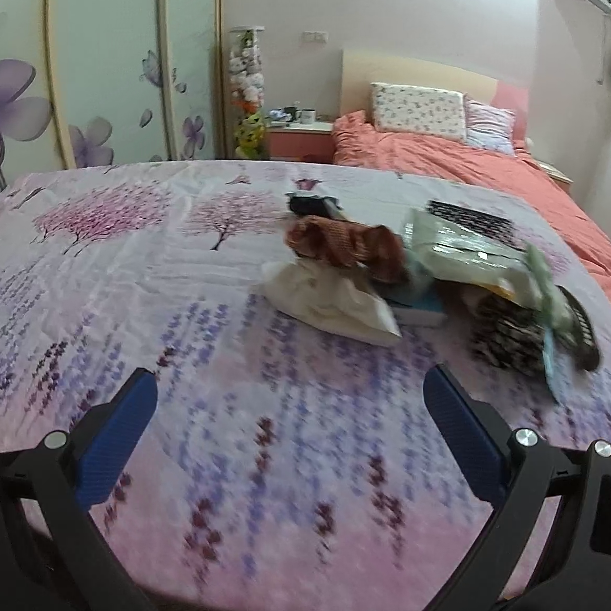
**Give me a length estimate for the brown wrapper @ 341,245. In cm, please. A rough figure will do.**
9 cm.

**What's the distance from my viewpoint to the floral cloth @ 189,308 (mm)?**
Depth: 257 mm.

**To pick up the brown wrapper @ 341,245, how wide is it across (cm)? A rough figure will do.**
It measures about 3 cm.

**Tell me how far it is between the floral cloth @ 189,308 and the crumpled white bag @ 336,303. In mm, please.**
They're about 120 mm apart.

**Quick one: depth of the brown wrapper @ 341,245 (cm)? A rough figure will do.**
Estimated at 21 cm.

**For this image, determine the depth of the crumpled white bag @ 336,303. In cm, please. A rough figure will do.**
Roughly 22 cm.

